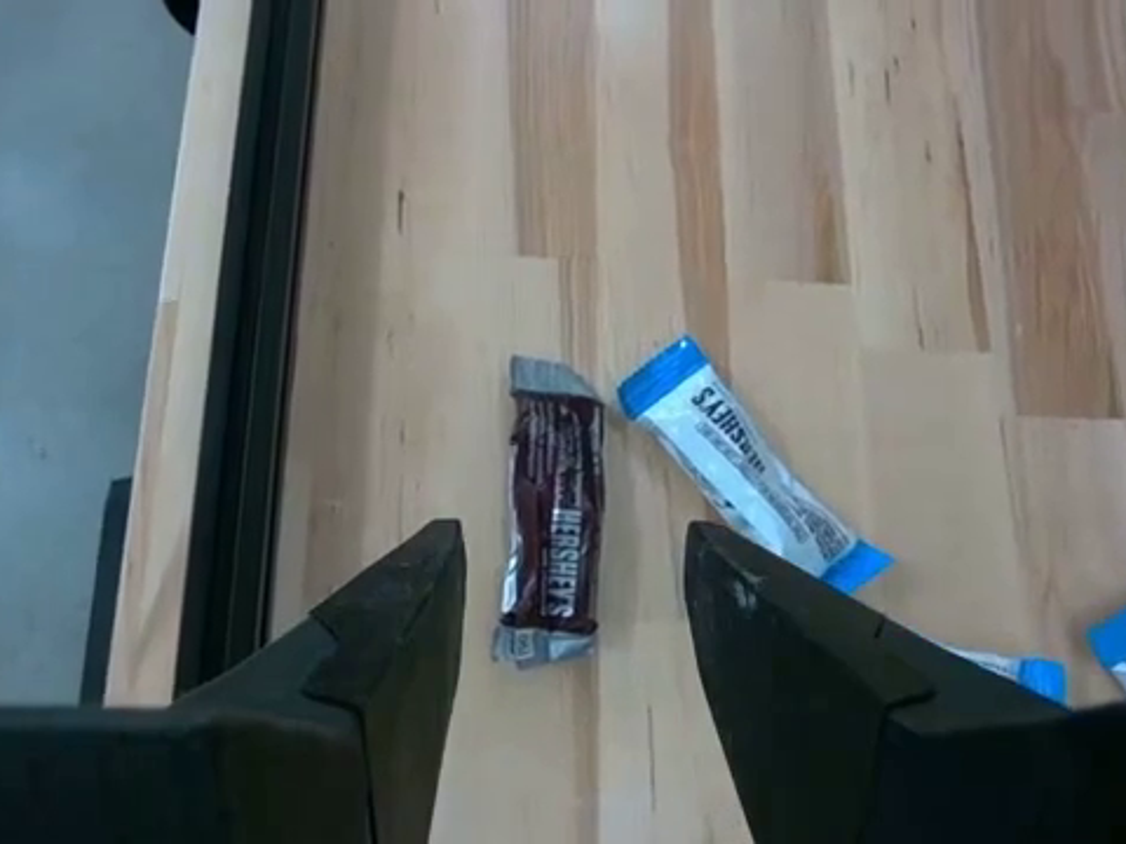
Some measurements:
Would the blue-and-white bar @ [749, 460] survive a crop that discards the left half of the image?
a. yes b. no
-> a
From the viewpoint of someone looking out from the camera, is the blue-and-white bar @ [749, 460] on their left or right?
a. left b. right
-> b
